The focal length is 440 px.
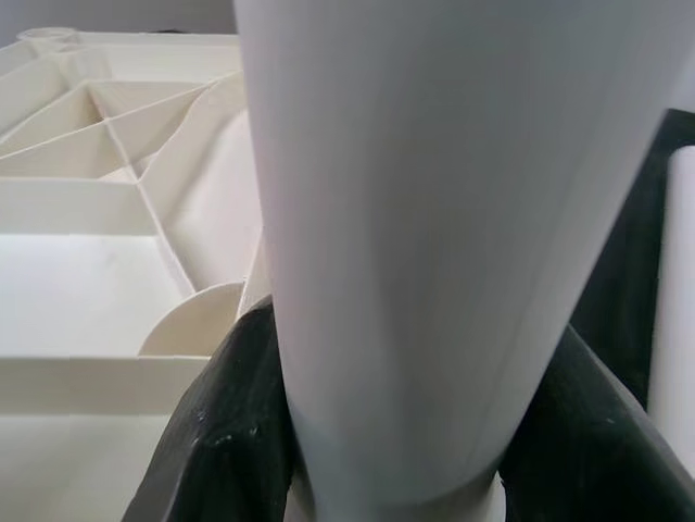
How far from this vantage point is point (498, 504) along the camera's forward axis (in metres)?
0.069

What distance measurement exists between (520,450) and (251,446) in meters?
0.037

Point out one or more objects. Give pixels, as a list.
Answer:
- leg (434,216)

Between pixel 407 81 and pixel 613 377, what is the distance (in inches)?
1.91

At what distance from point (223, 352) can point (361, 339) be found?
2.3 centimetres

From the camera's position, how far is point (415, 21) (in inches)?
1.64

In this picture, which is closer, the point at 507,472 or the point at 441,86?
the point at 441,86

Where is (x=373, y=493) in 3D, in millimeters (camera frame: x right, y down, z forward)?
(4, 33, 61)

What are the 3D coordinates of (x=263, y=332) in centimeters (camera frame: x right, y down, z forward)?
(-1.2, 1.1, 6.4)

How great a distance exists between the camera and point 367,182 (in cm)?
5.0

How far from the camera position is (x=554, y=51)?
1.69 inches

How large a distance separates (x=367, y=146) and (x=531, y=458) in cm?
4.8

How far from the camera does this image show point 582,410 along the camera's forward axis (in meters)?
0.056

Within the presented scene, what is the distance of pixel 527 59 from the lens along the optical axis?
4.3cm

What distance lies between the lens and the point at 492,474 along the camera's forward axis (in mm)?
65

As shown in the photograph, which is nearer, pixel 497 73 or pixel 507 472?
pixel 497 73

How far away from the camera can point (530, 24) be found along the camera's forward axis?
0.042 metres
